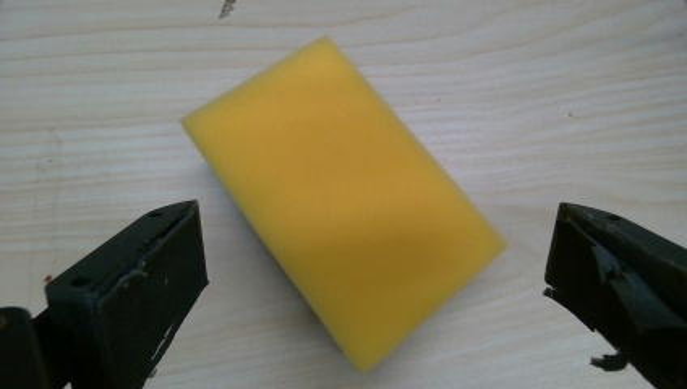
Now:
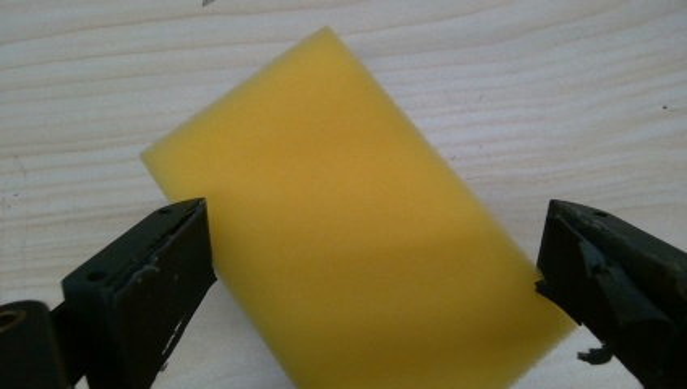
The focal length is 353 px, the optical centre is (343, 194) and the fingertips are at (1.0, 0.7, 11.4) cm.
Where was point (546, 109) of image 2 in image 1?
[486, 111]
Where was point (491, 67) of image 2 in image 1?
[446, 78]
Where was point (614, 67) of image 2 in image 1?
[535, 84]
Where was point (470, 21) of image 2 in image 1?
[431, 44]
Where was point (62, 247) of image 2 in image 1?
[91, 205]
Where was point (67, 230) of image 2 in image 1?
[95, 192]
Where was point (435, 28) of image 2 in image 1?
[404, 47]
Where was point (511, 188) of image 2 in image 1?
[461, 169]
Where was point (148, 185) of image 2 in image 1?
[169, 156]
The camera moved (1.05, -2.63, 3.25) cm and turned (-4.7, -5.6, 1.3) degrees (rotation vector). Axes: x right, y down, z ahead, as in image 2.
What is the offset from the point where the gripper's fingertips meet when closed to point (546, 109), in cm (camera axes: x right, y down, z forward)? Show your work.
Same point in image 1: (486, 111)
Lens distortion: small
With the camera's turn undone = (486, 111) rotated by (4.7, 5.6, -1.3) degrees = (530, 71)
Shift in y = 71 - 109 = -38 px
Pixels from centre = 71 - 194 = -123 px
Depth = (focal length * move down - pixels from centre * move ahead) / shift = (353 * (-2.63) - (-123) * 3.25) / (-38) = (-928.39 - (-399.75)) / (-38) = -528.64 / (-38) = 13.9 cm
Right of the camera = (x - centre x) * depth / focal length = (546 - 343) * 13.9 / 353 = 8.0 cm
Down from the camera = (y - centre y) * depth / focal length = (109 - 194) * 13.9 / 353 = -3.3 cm
Offset = (right, down, depth) - fingertips = (8.0, -3.3, 13.9) - (1.0, 0.7, 11.4) = (7.0, -4.0, 2.5) cm
Between the fingers? no
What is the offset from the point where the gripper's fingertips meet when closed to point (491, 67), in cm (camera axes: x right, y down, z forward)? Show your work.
Same point in image 1: (446, 78)
Lens distortion: small
With the camera's turn undone = (446, 78) rotated by (4.7, 5.6, -1.3) degrees = (485, 37)
Shift in y = 37 - 67 = -30 px
Pixels from centre = 37 - 194 = -157 px
Depth = (focal length * move down - pixels from centre * move ahead) / shift = (353 * (-2.63) - (-157) * 3.25) / (-30) = (-928.39 - (-510.25)) / (-30) = -418.14 / (-30) = 13.9 cm
Right of the camera = (x - centre x) * depth / focal length = (491 - 343) * 13.9 / 353 = 5.8 cm
Down from the camera = (y - centre y) * depth / focal length = (67 - 194) * 13.9 / 353 = -5.0 cm
Offset = (right, down, depth) - fingertips = (5.8, -5.0, 13.9) - (1.0, 0.7, 11.4) = (4.8, -5.7, 2.5) cm
Between the fingers? no
